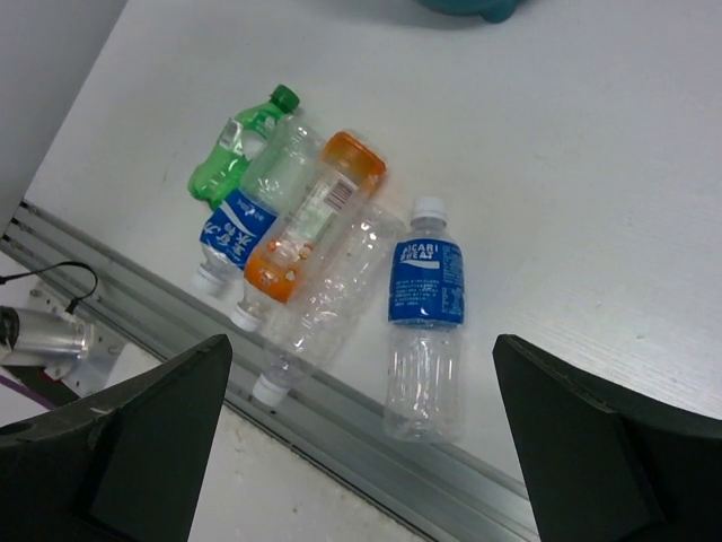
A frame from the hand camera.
> from the fingertips to the blue label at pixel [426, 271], what's the x, y, z offset in millimeters? axes are x right, y up, z backward.
51, 25, -213
